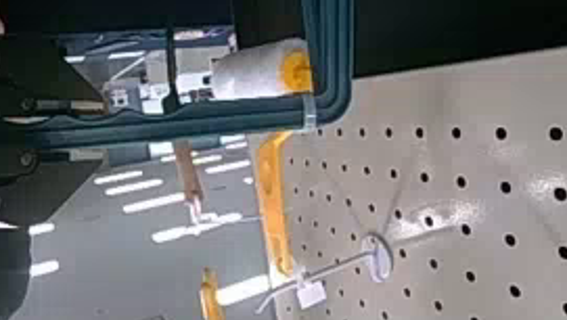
Measured from the camera, point column 128, row 13 is 1.5 meters away.
A string stretched from point column 57, row 318 to point column 93, row 229 would measure 0.7 meters.
Looking at point column 93, row 229 and point column 536, row 254, the one further back is point column 93, row 229.
From the viewpoint of this photo, point column 57, row 318 is 3.3 meters away.
Point column 231, row 252 is at a depth of 3.9 meters.
Point column 231, row 252 and point column 536, row 254 are 3.8 meters apart.
Between point column 128, row 13 and point column 247, row 111, the distance is 1.5 meters.
Between point column 247, row 111 and point column 47, row 264, the one more in the foreground is point column 247, row 111.
